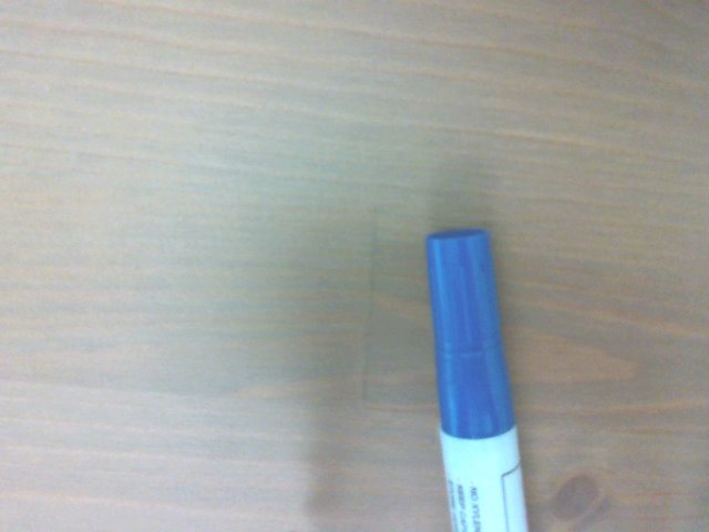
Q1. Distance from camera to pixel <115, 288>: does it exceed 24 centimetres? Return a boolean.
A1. false

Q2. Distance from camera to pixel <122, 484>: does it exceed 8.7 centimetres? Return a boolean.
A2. true

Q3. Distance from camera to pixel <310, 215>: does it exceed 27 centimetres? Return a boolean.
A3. false

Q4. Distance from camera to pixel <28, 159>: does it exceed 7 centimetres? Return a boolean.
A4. true

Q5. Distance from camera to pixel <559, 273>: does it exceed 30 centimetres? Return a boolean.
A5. false

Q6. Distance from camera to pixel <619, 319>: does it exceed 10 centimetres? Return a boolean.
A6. true

